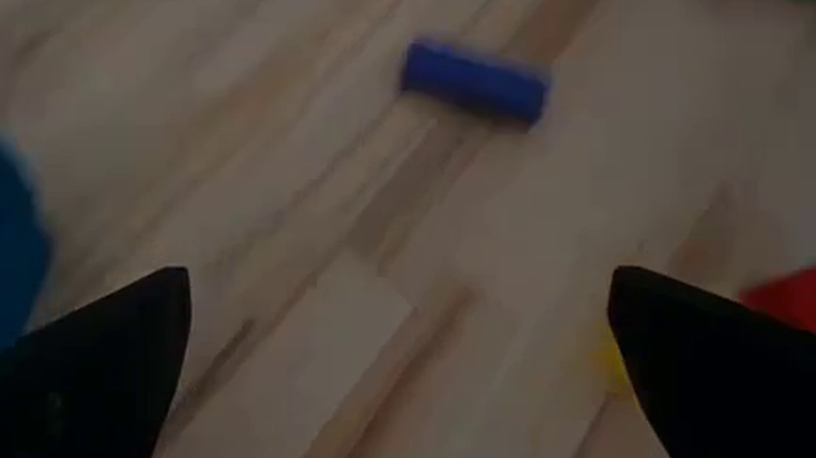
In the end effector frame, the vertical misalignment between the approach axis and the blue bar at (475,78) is 0.4 cm up.
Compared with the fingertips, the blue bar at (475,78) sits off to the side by 5.3 cm to the right.
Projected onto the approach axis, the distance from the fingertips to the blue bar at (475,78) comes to 21.8 cm.
